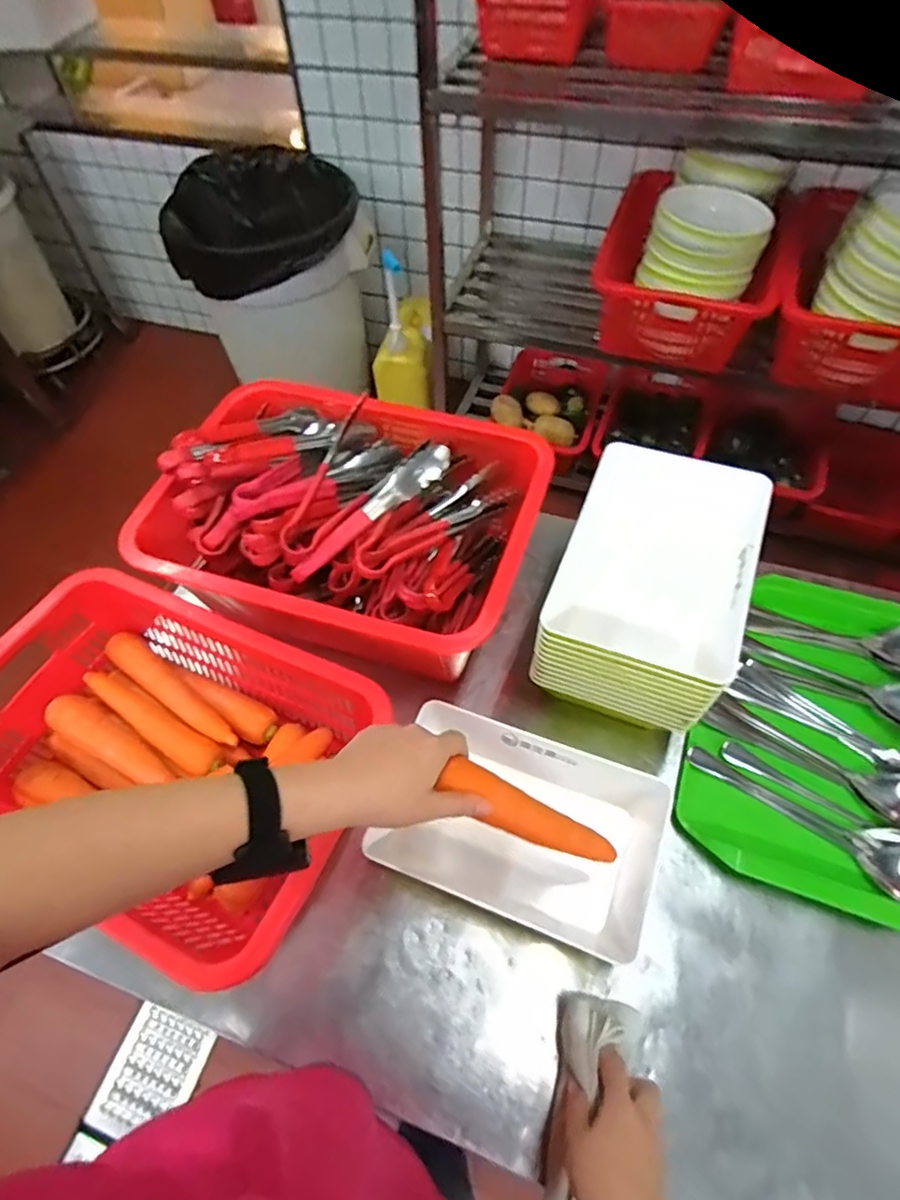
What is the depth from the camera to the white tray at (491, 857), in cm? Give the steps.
Edges: (365, 833), (639, 948)
Physical size across the view ≈ 33.2 cm
Apparent size = sqrt((639 - 365)^2 + (948 - 833)^2) = 297 px
Focal length ≈ 570 px
Distance from the camera = focal length * physical size / apparent size = 570 * 33.2 / 297 = 63.7 cm
